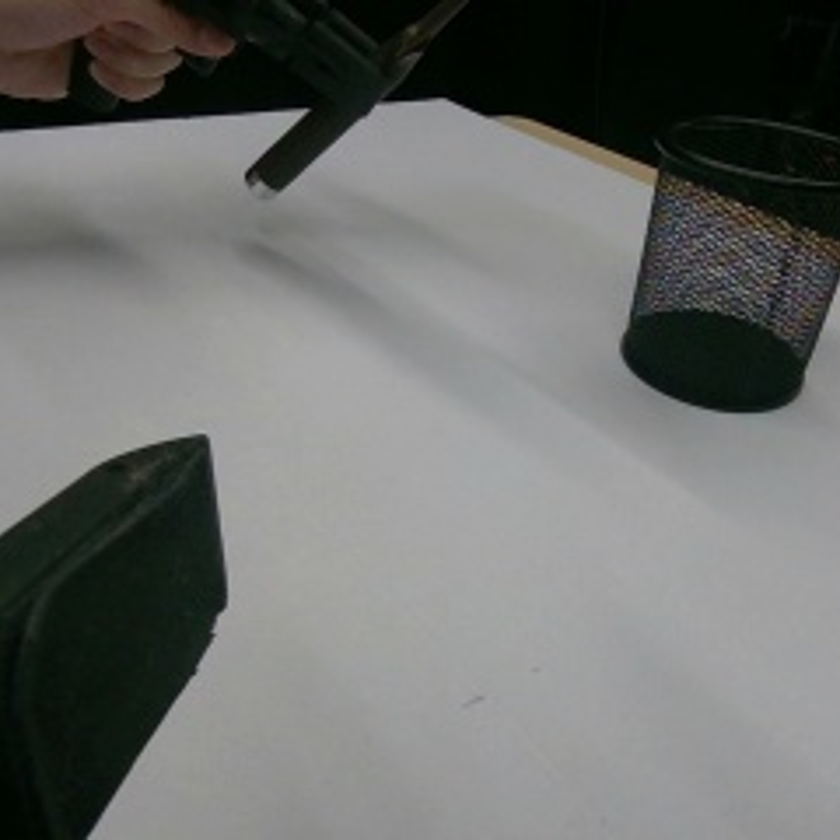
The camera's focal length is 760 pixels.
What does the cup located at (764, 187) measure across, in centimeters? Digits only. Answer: 7.7
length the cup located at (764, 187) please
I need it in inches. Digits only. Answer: 4.7
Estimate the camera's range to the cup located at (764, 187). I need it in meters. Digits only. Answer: 0.267
